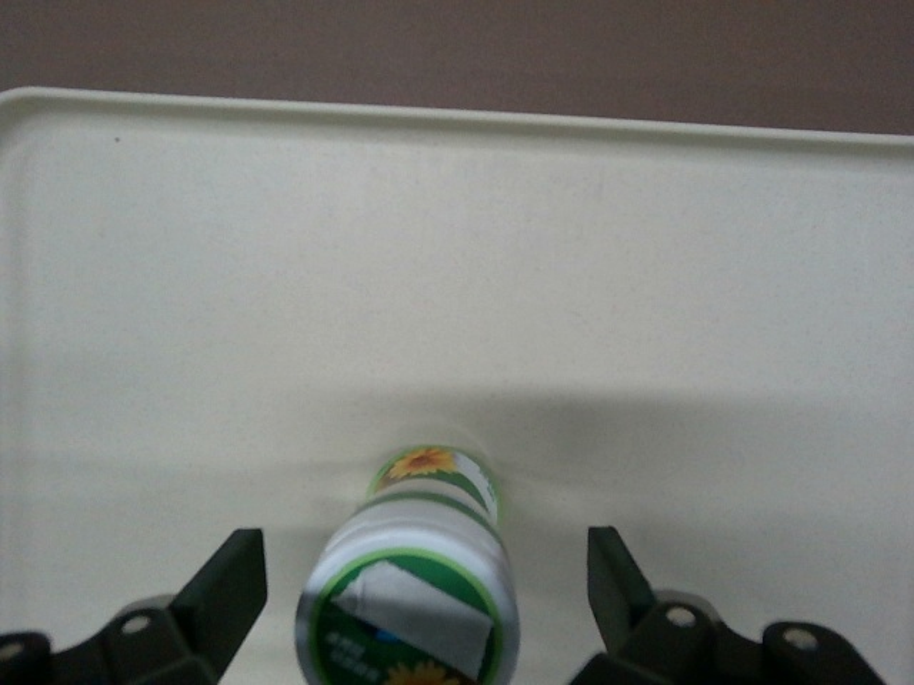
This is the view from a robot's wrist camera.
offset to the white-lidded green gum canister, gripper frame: 0.3 centimetres to the left, 0.4 centimetres down, 2.8 centimetres back
